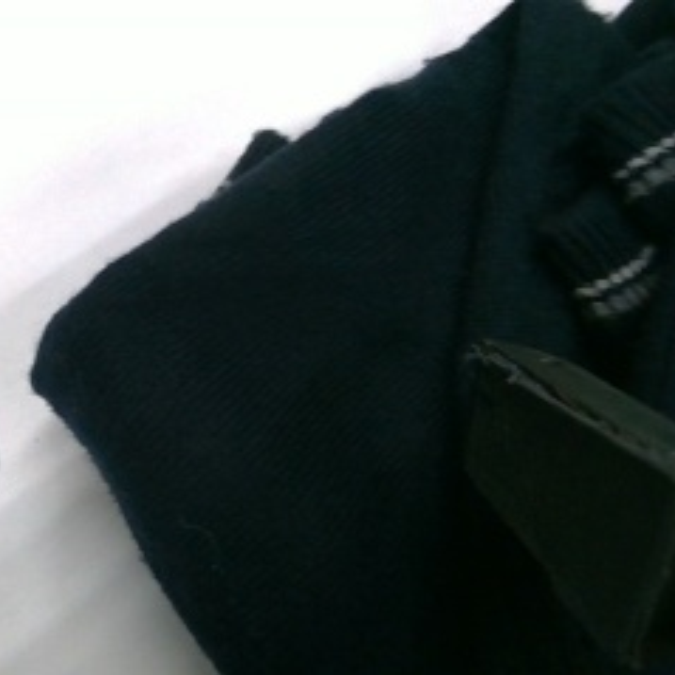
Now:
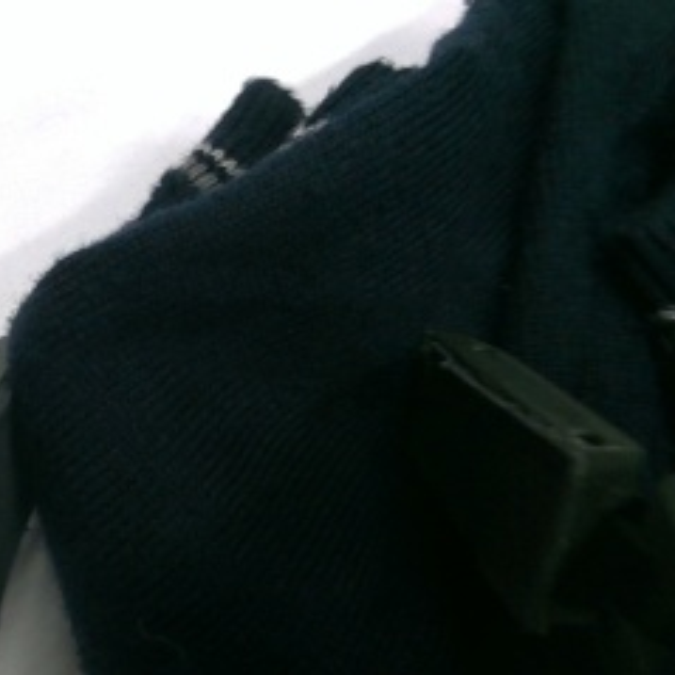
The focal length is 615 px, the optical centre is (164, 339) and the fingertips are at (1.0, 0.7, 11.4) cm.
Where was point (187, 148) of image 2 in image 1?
[215, 184]
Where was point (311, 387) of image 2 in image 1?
[315, 351]
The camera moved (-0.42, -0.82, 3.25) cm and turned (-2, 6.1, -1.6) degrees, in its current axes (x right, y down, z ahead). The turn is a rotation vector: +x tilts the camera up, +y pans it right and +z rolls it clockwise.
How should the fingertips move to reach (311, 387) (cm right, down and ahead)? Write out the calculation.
Same point in image 1: (315, 351)
Lens distortion: small
Without the rotation = (315, 351) rotated by (2, -6.1, 1.6) degrees = (247, 333)
Parallax in x = 247 - 311 = -64 px
Pixels from centre = 247 - 164 = 83 px
Depth = (focal length × move right - pixels from centre × move ahead) / parallax = (615 × (-0.42) - 83 × 3.25) / (-64) = (-258.3 - 269.75) / (-64) = -528.05 / (-64) = 8.3 cm
Right of the camera = (x - centre x) × depth / focal length = (311 - 164) × 8.3 / 615 = 2.0 cm
Down from the camera = (y - centre y) × depth / focal length = (387 - 339) × 8.3 / 615 = 0.6 cm
From the fingertips = (right, down, depth) - fingertips = (2.0, 0.6, 8.3) - (1.0, 0.7, 11.4) = (1.0, -0.1, -3.1) cm
Between the fingers? maybe
